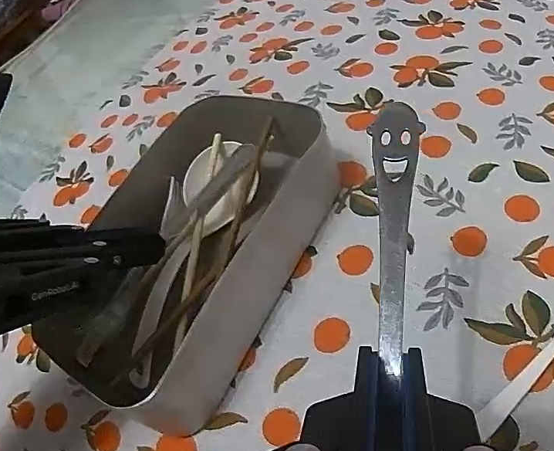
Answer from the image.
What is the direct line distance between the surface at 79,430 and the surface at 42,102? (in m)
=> It comes to 0.517 m.
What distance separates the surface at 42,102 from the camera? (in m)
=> That's 0.626 m.
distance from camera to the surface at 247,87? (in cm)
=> The camera is 43.3 cm from the surface at 247,87.
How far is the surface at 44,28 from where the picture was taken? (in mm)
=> That's 1547 mm.
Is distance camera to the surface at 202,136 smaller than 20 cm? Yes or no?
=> No.
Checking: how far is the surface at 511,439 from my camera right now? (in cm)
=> Close to 18.5 cm.
